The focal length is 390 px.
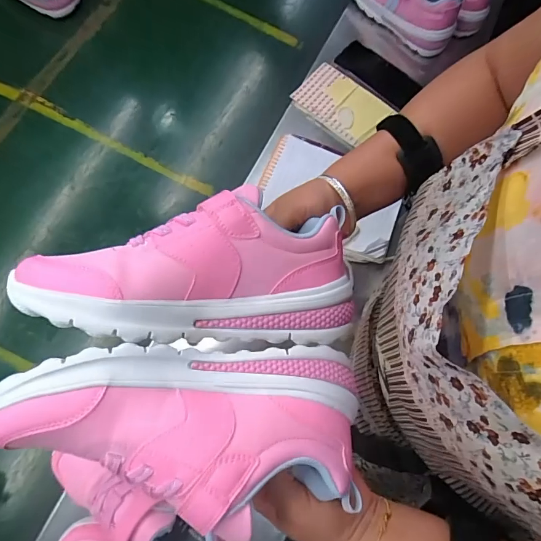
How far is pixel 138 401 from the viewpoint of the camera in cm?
23.7

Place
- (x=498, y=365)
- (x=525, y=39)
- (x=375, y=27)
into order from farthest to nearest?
(x=375, y=27) → (x=525, y=39) → (x=498, y=365)

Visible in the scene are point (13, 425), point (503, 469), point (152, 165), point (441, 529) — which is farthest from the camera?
point (152, 165)

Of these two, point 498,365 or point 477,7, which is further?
point 477,7

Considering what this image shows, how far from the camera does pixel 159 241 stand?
26.8 centimetres

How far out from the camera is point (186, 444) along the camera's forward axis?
23.2cm

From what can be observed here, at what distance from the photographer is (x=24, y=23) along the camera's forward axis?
30.87 inches

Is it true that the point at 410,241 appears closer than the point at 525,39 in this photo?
Yes

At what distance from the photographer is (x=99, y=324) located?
9.63 inches

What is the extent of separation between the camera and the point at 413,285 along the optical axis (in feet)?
0.689

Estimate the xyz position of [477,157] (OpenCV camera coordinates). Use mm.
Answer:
(122, -66, 223)

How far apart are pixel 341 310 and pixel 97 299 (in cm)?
16.3

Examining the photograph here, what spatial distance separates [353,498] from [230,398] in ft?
0.364

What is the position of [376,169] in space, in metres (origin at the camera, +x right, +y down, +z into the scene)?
(0.096, -0.090, 0.350)

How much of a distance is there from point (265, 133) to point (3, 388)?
21.31 inches

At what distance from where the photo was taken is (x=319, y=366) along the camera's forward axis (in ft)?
0.900

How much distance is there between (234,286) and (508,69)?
11.80 inches

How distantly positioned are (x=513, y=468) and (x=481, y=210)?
121 millimetres

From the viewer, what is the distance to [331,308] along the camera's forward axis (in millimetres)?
286

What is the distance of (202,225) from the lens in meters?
0.268

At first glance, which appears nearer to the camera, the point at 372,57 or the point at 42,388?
the point at 42,388

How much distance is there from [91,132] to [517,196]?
647 mm

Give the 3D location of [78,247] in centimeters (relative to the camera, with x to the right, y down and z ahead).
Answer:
(-27.4, -3.2, 59.7)
